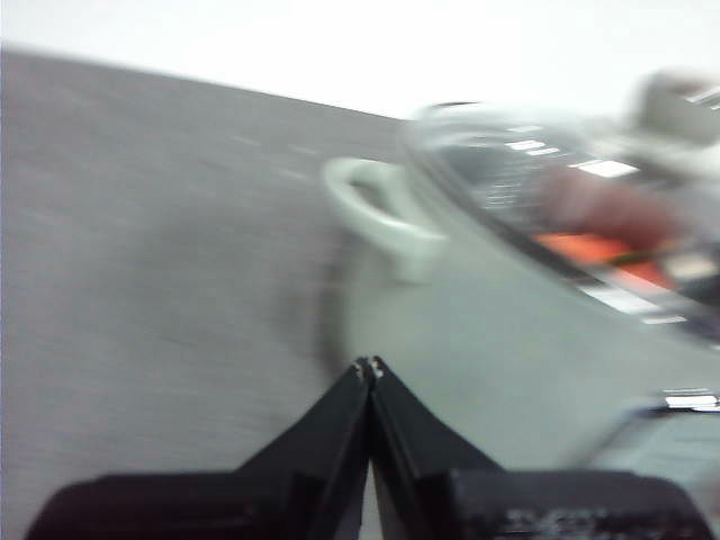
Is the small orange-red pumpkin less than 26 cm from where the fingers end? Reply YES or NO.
YES
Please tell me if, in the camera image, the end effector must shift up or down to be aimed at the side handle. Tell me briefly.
Head up to aim at the side handle.
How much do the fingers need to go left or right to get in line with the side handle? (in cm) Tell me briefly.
Roughly 0.6 cm right.
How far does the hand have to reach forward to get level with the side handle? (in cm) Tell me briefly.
I'd say 8.3 cm.
